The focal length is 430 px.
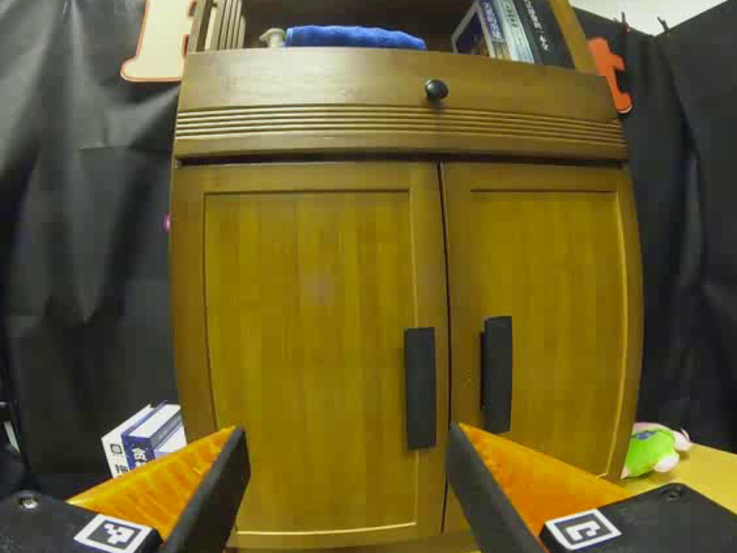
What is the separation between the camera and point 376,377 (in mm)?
399

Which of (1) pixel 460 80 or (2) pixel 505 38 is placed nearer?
(1) pixel 460 80

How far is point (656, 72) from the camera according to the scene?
88.8cm

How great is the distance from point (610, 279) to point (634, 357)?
4.83 inches

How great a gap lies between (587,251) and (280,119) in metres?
0.375

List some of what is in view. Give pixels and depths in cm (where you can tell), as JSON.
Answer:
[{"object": "box", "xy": [145, 435], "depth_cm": 35.7}, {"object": "shoe cabinet", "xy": [404, 285], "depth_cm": 40.3}, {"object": "toy", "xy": [652, 449]}]

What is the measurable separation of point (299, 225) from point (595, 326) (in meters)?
0.358

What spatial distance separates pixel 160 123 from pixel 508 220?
66.1 cm

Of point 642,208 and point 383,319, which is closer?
point 383,319

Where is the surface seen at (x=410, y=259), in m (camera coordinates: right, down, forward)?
(0.041, -0.018, 0.404)

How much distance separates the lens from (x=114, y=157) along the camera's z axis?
0.636m

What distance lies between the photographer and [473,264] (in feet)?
1.358

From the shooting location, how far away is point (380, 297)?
15.71 inches

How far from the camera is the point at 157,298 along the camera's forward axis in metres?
0.708

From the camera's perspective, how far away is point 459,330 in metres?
0.412

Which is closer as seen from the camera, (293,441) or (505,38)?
(293,441)

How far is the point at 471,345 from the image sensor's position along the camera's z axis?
1.359 feet

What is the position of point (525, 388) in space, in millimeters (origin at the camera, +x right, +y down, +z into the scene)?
(176, 144, 429)
